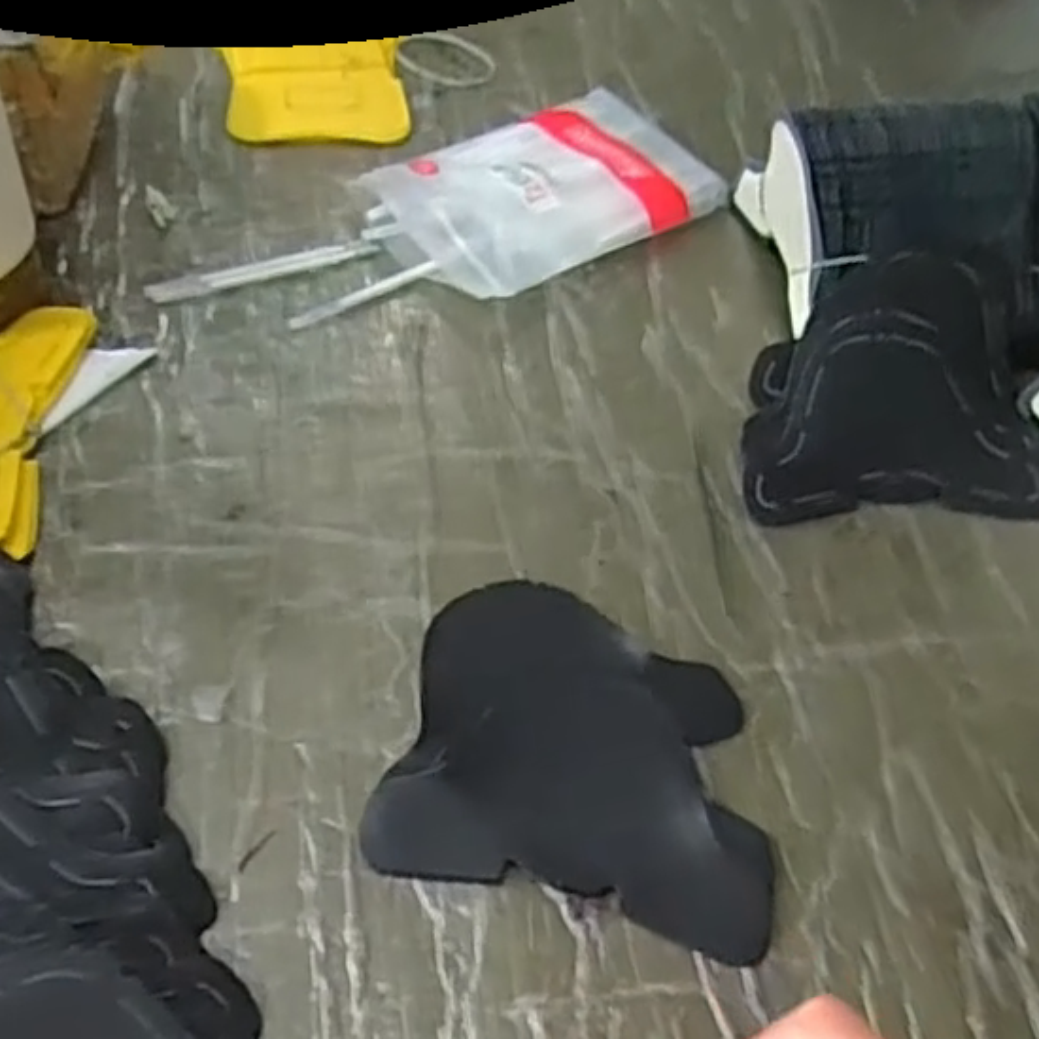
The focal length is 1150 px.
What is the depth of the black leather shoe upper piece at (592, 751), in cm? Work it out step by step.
Opposite edges: (369, 795), (775, 902)
Real size ≈ 15.0 cm
Size in the image = sqrt((775 - 369)^2 + (902 - 795)^2) = 420 px
Distance = focal length * real size / size in the image = 1150 * 15.0 / 420 = 41.1 cm
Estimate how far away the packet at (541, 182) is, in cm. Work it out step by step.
Opposite edges: (390, 251), (682, 146)
Real size ≈ 16.3 cm
Size in the image = sqrt((682 - 390)^2 + (251 - 146)^2) = 310 px
Distance = focal length * real size / size in the image = 1150 * 16.3 / 310 = 60.5 cm
